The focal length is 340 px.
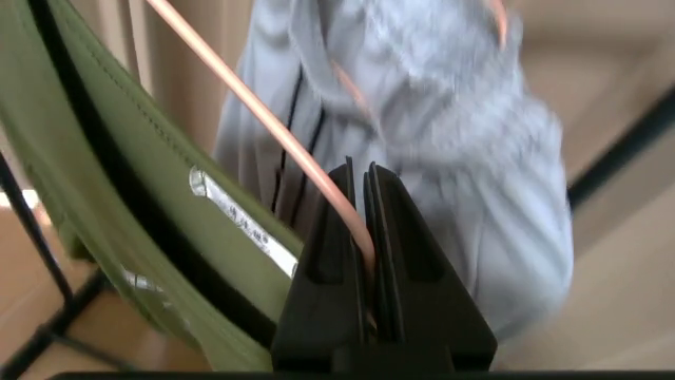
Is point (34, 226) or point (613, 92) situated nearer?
point (613, 92)

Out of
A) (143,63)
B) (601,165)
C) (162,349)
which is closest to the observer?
(601,165)

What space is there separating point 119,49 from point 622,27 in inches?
26.05

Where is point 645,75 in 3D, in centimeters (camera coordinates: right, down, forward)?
(33.6, -12.9, 36.8)

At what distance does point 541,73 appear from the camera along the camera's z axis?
0.422 metres

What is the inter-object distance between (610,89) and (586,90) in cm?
2.2

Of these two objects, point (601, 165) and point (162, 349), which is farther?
point (162, 349)

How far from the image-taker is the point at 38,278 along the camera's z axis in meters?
1.001

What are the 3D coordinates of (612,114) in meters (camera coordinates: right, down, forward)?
(0.326, -0.094, 0.401)

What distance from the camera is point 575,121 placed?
42.7 centimetres

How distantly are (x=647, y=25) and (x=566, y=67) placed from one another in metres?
0.074

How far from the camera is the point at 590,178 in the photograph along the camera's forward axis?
14.29 inches

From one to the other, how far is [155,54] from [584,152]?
2.001 feet

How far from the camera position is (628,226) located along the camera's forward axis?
0.512 m

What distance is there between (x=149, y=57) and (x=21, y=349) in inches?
33.52

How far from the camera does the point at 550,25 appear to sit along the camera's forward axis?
1.292 ft

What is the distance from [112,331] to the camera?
3.106 feet

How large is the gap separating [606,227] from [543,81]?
10.52 inches

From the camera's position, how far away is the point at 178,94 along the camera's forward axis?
587 mm

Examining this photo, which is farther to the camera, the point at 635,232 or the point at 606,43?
the point at 635,232

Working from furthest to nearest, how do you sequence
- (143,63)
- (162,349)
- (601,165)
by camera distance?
(162,349), (143,63), (601,165)

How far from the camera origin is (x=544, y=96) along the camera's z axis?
43.3 centimetres

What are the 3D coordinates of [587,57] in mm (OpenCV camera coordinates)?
(288, -156, 388)
